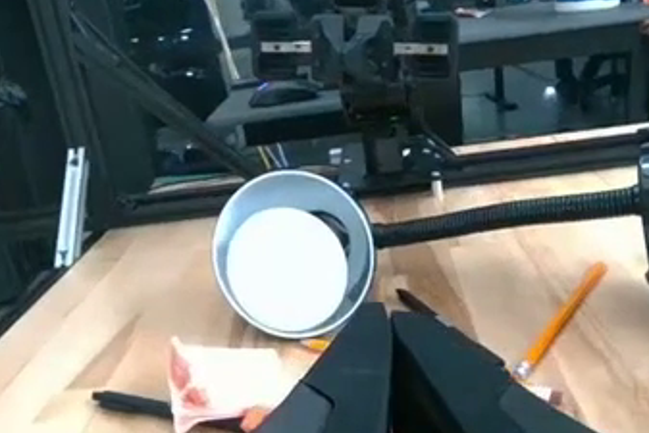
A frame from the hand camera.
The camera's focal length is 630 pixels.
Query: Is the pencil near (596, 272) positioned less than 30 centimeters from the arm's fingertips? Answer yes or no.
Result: No.
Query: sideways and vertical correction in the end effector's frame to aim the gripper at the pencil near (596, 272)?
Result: Right by 19.6 centimeters and down by 16.0 centimeters.
